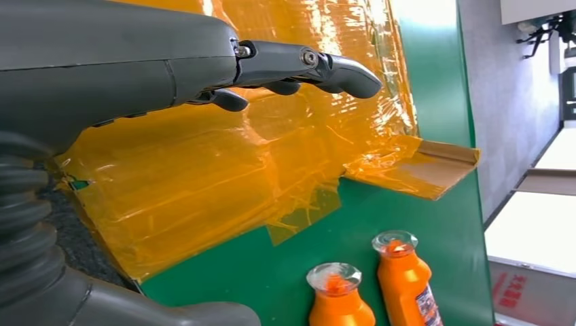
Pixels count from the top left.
Q1. Work out which of the surface at [323, 45] and the surface at [118, 264] is closer to the camera.
A1. The surface at [118, 264]

Q2. What is the distance between the camera and the surface at [73, 173]? Answer in metres.
A2. Around 0.199 m

Q3. Roughly how far is the surface at [118, 264] from the surface at [73, 173] in the actual scene? Answer in metres.
A3. Around 0.074 m

